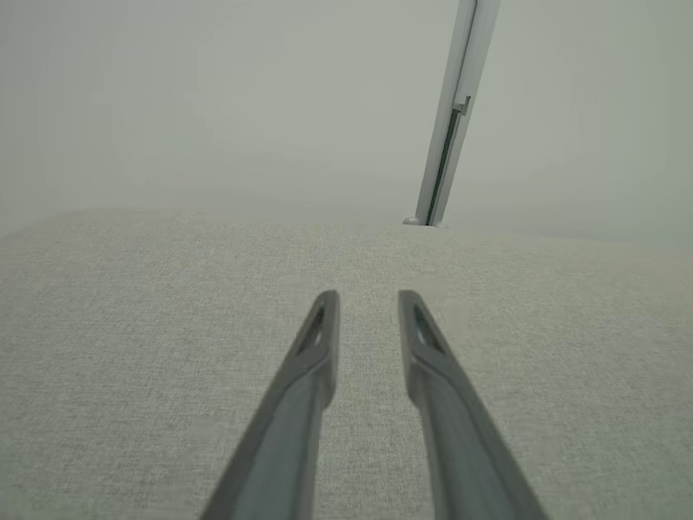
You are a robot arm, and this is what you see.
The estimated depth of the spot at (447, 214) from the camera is 790 mm.
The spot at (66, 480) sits 174 mm from the camera.
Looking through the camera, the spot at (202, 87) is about 679 mm away.
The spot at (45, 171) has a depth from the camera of 755 mm.
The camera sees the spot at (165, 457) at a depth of 187 mm.
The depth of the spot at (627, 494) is 180 mm.
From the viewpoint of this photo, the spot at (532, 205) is 771 mm away.
